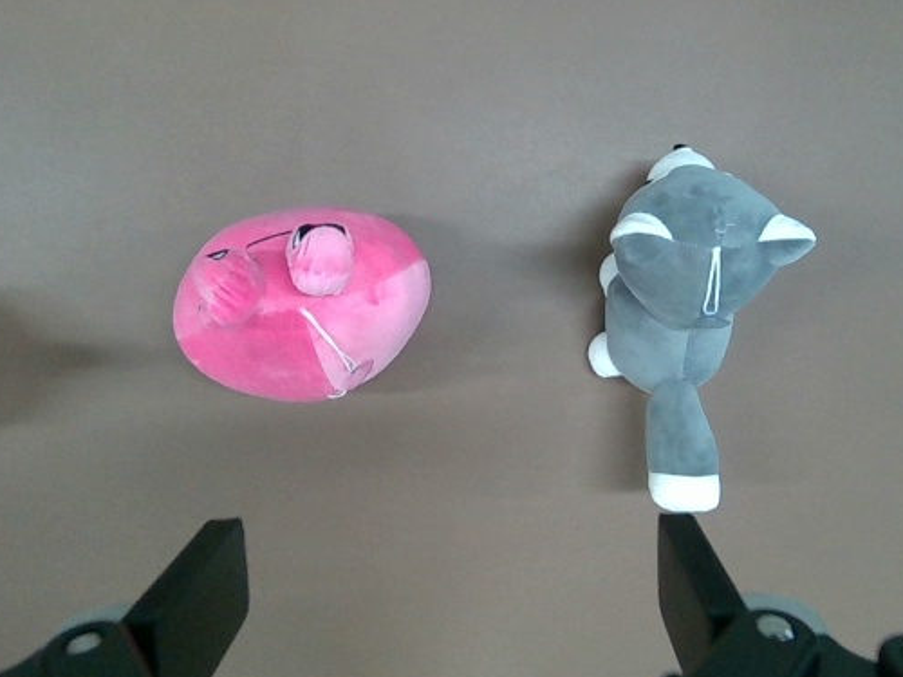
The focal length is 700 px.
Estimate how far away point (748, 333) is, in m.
0.628
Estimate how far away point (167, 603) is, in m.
0.115
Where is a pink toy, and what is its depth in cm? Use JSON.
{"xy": [302, 304], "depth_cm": 45.4}
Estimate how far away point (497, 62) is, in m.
0.606
